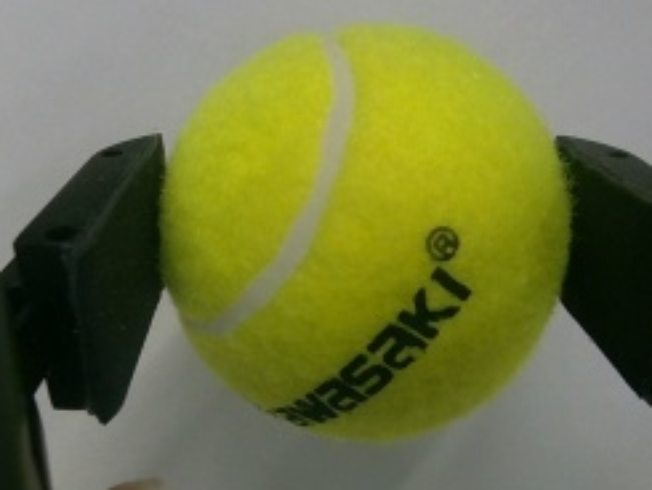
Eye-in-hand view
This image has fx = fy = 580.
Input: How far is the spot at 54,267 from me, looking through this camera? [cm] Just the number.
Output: 7.3
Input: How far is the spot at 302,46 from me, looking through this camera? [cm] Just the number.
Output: 9.0
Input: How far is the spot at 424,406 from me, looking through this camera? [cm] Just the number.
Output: 9.1
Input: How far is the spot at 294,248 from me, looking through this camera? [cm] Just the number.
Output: 8.1
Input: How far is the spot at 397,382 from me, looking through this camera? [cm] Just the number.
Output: 8.8
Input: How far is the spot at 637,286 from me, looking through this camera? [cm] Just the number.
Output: 8.6
